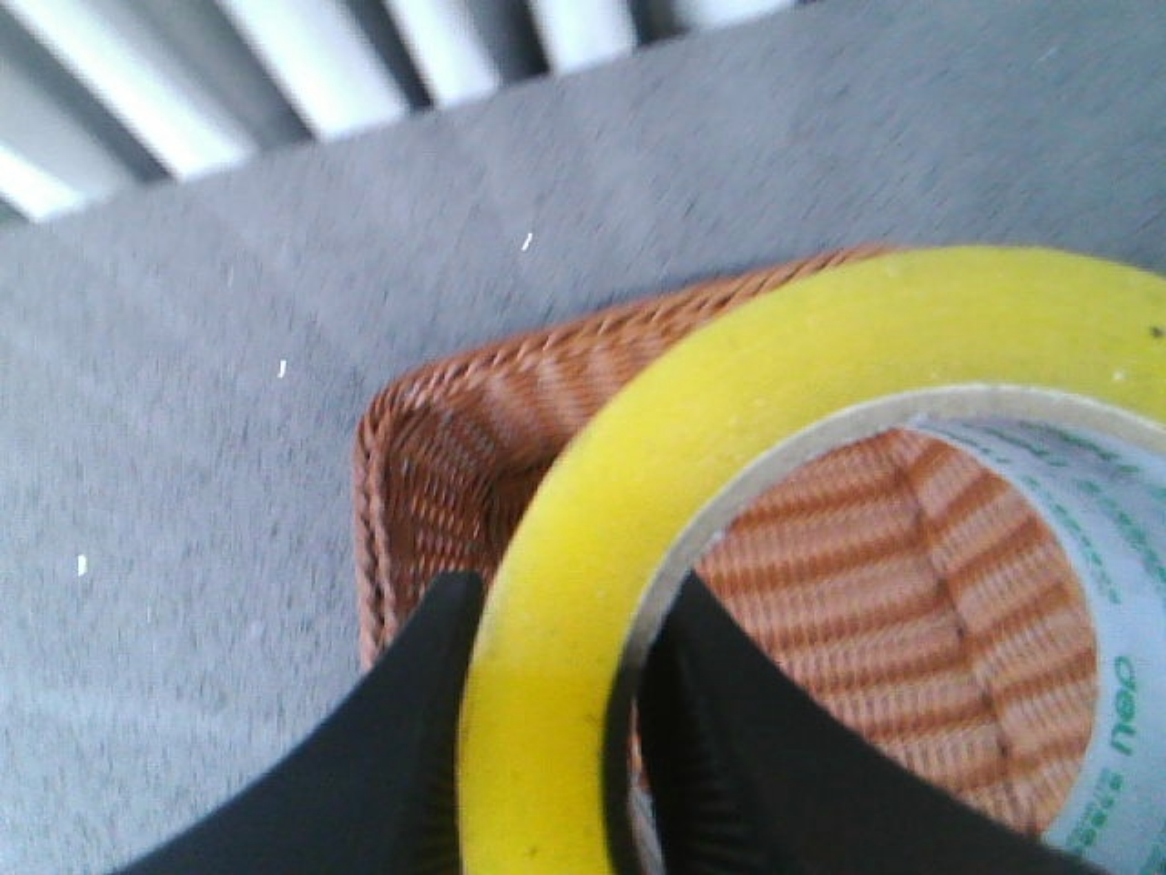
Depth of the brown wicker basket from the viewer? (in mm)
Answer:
347
